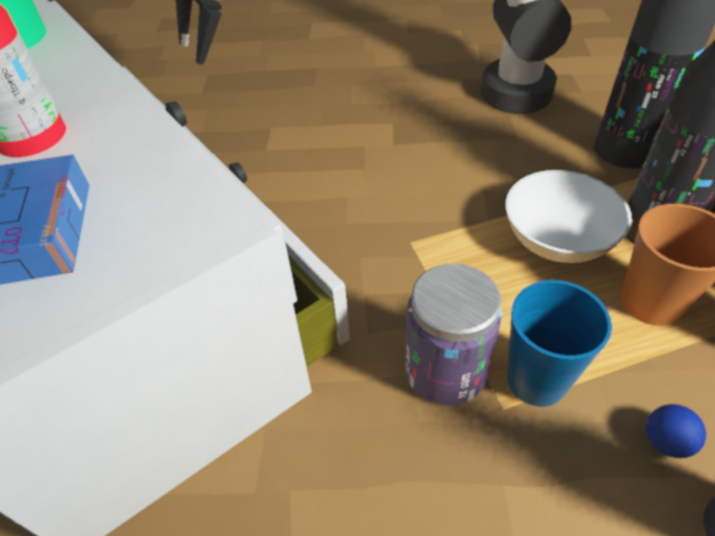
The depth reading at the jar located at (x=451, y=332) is 42.6cm.
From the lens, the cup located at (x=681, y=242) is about 54.8cm away.
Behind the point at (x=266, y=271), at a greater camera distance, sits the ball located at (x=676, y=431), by 6.4cm.
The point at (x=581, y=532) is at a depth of 43.7cm.
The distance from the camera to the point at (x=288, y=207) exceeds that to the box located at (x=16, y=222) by 34.9cm.
